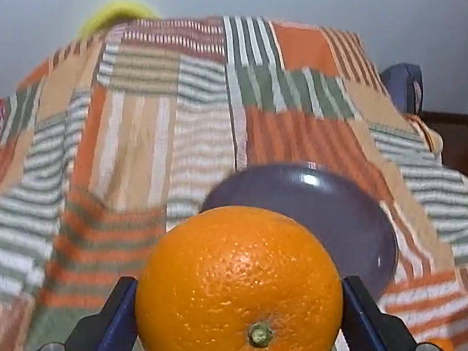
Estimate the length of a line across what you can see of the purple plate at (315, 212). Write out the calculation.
True size: about 18.7 cm
Opposite edges: (233, 173), (397, 257)
Apparent size = sqrt((397 - 233)^2 + (257 - 173)^2) = 184 px
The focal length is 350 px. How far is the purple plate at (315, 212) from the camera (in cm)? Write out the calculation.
Distance = focal length * true size / apparent size = 350 * 18.7 / 184 = 35.6 cm
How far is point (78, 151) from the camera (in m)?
0.335
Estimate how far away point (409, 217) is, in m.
0.373
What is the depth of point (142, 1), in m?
1.112
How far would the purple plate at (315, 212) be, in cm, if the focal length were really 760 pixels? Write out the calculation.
Distance = focal length * true size / apparent size = 760 * 18.7 / 184 = 77.2 cm
